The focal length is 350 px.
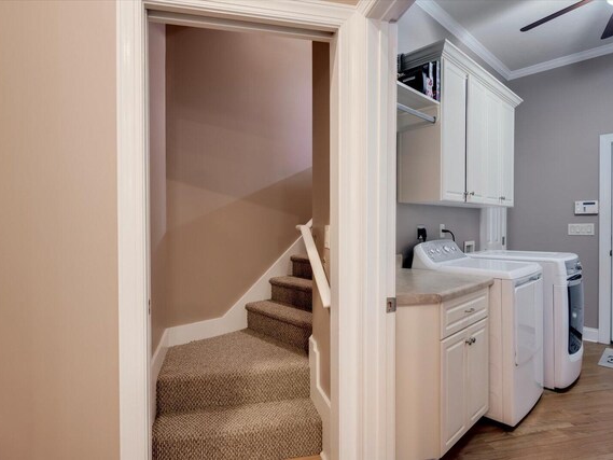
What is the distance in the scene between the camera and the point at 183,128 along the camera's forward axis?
2.36 metres

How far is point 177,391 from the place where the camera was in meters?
1.82

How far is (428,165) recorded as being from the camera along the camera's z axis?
2416 mm

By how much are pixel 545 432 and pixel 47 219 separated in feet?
9.05

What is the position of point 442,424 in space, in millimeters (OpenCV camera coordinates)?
(635, 915, 1650)

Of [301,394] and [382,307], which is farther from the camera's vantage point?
[301,394]

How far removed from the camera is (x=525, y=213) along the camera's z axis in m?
4.13

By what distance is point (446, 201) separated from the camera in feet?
8.42

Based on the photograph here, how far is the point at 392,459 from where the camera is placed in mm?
1384

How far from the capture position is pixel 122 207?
1130 millimetres

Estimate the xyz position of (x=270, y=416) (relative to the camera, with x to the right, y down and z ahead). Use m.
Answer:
(-0.19, 0.96, 1.78)

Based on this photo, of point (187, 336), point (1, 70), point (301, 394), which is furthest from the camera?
point (187, 336)

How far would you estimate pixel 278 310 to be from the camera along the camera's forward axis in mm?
2436

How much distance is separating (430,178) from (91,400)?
87.1 inches

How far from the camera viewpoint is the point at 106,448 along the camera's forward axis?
3.74 ft

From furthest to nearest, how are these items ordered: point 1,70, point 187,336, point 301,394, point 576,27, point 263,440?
point 576,27
point 187,336
point 301,394
point 263,440
point 1,70

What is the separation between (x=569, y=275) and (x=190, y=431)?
2737 mm

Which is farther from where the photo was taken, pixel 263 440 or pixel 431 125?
pixel 431 125

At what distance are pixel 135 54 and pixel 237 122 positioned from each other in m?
1.53

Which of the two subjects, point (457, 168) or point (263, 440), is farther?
point (457, 168)

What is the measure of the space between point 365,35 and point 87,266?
1.28 m

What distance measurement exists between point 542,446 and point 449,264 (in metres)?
1.11

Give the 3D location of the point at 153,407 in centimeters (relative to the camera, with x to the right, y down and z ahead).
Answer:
(-75, 87, 168)
